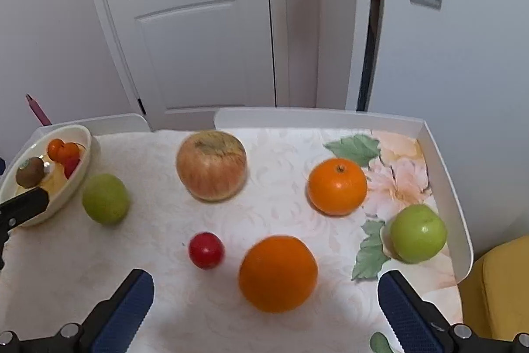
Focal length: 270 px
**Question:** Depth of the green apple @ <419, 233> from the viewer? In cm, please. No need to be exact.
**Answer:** 18 cm from the camera.

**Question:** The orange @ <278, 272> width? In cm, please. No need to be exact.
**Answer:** It's about 6 cm across.

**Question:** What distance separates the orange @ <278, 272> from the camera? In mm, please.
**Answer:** 171 mm.

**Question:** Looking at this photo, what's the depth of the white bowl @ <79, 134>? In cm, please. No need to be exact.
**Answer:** I'd estimate 34 cm.

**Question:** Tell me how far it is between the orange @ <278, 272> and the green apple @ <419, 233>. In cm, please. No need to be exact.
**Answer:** ~12 cm

